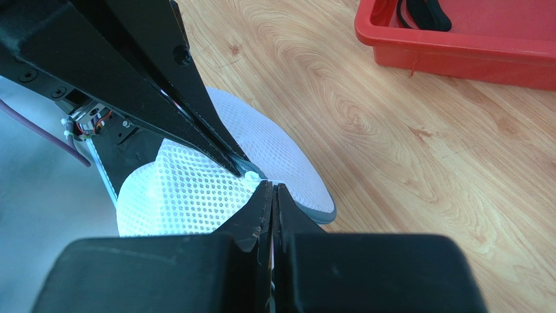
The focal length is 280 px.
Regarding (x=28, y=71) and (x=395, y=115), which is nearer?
(x=28, y=71)

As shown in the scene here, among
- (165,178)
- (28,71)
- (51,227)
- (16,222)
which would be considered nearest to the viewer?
(28,71)

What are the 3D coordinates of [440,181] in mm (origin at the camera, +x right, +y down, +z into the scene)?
(163, 25, 273)

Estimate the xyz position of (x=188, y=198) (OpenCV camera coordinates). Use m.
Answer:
(-0.052, 0.026, 0.168)

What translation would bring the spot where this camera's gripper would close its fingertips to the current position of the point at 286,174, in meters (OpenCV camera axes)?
(0.009, -0.004, 0.044)

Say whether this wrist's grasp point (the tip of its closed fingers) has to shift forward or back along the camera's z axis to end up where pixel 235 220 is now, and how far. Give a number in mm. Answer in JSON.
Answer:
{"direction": "back", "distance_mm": 56}

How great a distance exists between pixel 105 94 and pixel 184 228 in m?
0.089

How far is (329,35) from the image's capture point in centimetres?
34.8

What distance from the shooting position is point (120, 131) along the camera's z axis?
41.9cm

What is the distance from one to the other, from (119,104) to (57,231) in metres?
0.437

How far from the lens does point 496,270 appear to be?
24.3cm

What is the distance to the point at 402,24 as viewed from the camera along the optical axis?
1.023 ft

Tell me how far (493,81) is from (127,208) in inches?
13.32

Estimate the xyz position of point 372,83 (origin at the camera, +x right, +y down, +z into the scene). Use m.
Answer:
(0.112, -0.081, 0.317)

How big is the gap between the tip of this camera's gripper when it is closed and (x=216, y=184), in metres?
0.041

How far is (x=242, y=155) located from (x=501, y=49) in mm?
211

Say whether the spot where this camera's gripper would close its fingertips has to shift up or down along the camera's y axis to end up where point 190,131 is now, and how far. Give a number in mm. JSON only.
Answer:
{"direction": "up", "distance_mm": 29}

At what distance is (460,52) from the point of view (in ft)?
0.735

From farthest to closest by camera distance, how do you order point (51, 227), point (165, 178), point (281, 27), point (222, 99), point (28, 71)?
point (51, 227) > point (281, 27) > point (222, 99) > point (165, 178) > point (28, 71)

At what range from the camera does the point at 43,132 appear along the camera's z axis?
302 millimetres

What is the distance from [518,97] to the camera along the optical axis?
26.6 cm

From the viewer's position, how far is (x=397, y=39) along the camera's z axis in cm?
23.8

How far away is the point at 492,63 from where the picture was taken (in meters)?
0.247

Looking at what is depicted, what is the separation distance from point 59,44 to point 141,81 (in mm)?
31

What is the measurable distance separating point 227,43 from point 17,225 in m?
0.455

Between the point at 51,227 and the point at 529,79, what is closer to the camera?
the point at 529,79

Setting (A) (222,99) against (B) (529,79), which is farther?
(B) (529,79)
